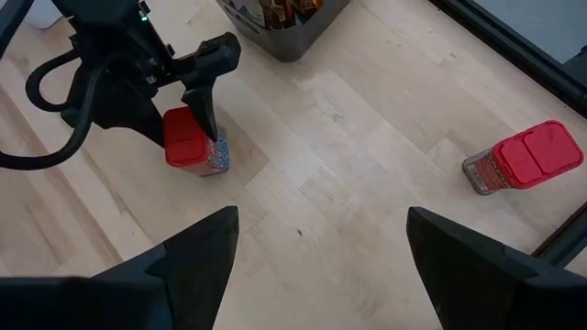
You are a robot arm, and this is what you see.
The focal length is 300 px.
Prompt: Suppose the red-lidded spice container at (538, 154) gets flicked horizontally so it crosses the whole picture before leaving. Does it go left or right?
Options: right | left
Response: left

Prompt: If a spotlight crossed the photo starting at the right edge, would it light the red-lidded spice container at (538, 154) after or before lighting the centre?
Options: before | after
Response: before

